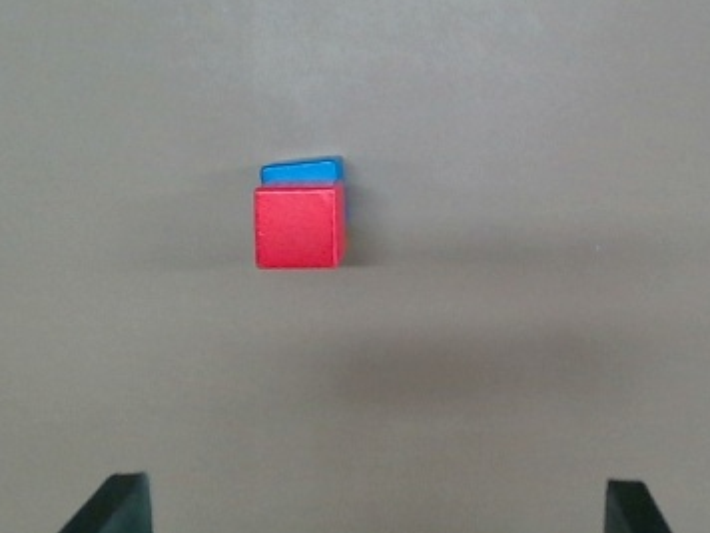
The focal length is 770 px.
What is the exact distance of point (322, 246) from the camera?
0.464 m

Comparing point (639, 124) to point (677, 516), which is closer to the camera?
point (639, 124)

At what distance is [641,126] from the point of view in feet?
1.734

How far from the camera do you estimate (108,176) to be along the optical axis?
1.865 feet

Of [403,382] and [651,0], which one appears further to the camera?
[403,382]

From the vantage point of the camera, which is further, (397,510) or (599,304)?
(397,510)

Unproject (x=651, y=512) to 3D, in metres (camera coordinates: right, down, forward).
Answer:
(0.051, 0.042, 0.132)

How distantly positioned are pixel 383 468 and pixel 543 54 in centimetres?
32.8

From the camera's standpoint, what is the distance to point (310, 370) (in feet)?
1.921

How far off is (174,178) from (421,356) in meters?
0.221

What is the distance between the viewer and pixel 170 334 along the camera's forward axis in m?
0.589

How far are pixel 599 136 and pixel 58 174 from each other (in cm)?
38.7

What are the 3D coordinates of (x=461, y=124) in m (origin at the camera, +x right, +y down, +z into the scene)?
(0.076, -0.101, 0.540)

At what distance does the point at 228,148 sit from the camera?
557mm

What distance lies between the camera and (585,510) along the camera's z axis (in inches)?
23.27

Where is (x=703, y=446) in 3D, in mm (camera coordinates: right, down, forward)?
(266, 137, 573)

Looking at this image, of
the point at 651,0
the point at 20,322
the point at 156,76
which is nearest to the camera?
the point at 651,0

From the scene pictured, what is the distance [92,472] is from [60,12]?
0.338 m

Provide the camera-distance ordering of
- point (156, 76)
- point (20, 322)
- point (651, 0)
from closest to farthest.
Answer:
point (651, 0) < point (156, 76) < point (20, 322)

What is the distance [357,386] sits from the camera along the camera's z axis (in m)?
0.585

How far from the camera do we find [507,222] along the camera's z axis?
55.1cm

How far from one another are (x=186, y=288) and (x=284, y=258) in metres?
0.140

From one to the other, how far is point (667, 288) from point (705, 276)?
0.096 ft
